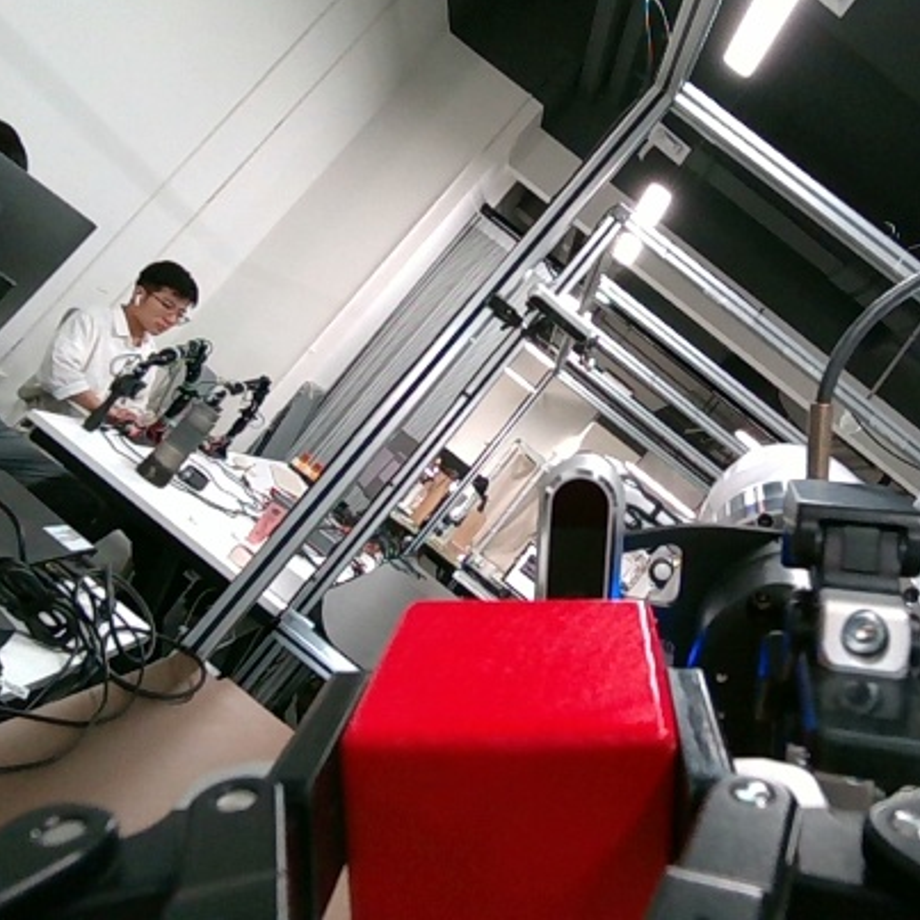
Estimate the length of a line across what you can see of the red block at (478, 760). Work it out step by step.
Physical span ≈ 4.7 cm
Edge pixels: (343, 760), (674, 760)
Span in the image = 674 - 343 = 331 px
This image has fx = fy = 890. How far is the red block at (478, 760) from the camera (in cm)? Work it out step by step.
Depth = focal length · physical span / span in the image = 890 · 4.7 / 331 = 12.6 cm
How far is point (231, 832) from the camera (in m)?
0.107
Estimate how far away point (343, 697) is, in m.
0.146
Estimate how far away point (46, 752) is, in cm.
84.6
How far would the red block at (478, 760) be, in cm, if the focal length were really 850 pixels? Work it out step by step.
Depth = focal length · physical span / span in the image = 850 · 4.7 / 331 = 12.1 cm
